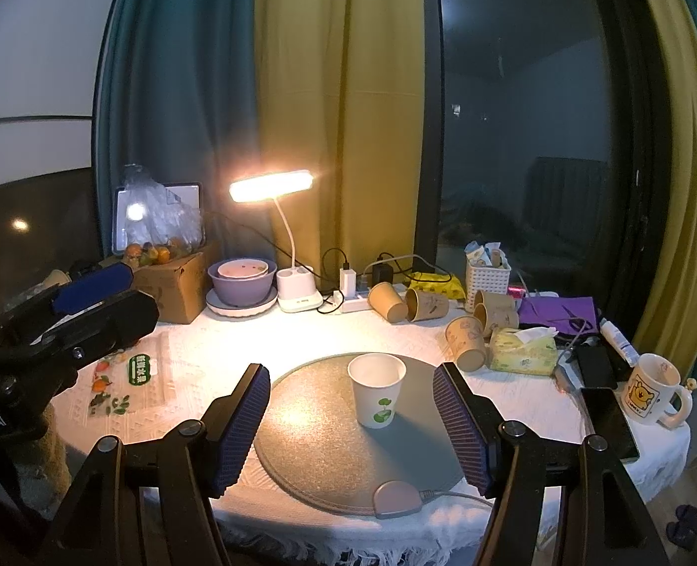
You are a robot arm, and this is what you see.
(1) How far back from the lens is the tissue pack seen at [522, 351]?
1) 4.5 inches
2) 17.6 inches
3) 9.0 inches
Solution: 2)
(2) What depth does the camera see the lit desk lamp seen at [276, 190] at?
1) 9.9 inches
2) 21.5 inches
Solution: 2)
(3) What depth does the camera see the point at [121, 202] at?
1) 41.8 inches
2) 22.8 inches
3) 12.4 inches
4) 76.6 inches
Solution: 2)
